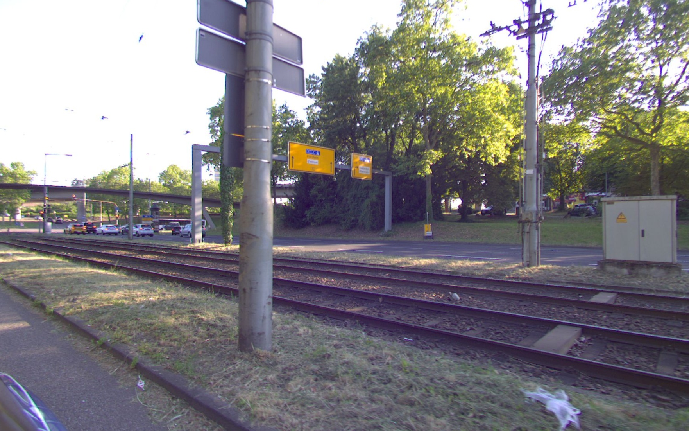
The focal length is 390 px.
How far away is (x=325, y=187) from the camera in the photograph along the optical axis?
4416 cm

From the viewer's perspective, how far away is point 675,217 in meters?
8.50

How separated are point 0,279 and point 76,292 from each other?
429 cm

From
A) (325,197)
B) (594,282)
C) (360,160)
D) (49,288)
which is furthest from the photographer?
(325,197)

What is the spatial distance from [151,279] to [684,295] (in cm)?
1207

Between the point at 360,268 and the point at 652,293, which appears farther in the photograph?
the point at 360,268

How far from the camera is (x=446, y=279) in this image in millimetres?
10112

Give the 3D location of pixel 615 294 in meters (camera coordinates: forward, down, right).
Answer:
(7.54, 1.48, 5.22)

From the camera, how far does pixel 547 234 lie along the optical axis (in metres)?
27.9

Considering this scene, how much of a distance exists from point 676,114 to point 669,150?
7189 millimetres

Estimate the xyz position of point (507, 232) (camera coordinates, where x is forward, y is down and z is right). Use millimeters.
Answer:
(30409, 1285, 12659)

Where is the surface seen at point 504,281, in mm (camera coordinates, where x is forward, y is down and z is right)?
(9110, 1495, 3726)

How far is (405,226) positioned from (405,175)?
4992mm

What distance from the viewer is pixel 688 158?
30.8 meters

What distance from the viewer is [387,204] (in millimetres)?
35813

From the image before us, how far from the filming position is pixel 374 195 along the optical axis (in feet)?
125

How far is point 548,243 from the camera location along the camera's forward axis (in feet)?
83.2

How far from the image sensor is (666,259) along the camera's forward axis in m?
8.60

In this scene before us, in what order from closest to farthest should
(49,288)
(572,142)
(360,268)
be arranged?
(49,288)
(360,268)
(572,142)

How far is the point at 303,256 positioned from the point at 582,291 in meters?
9.91

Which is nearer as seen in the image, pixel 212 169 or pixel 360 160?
pixel 360 160

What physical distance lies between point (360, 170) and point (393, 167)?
8083 mm

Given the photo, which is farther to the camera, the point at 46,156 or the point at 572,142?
the point at 46,156
